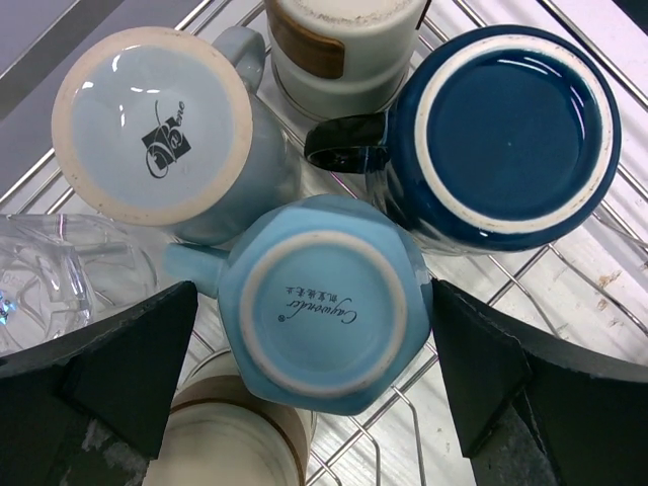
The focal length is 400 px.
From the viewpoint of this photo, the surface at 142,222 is 13 cm away.
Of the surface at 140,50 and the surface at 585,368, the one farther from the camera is the surface at 140,50.
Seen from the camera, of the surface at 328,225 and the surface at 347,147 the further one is the surface at 347,147.
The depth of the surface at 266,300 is 12 cm.
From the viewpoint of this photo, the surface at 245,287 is 12 cm away.
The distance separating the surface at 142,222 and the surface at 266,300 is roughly 5 cm.
